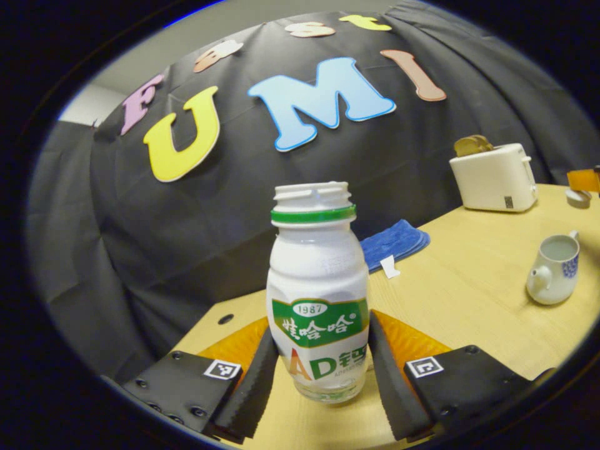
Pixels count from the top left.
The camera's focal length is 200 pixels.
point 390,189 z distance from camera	0.482 metres
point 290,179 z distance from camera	0.511 metres
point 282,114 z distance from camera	0.476 metres
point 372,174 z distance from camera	0.479 metres
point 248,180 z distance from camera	0.530 metres
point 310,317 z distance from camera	0.081 metres
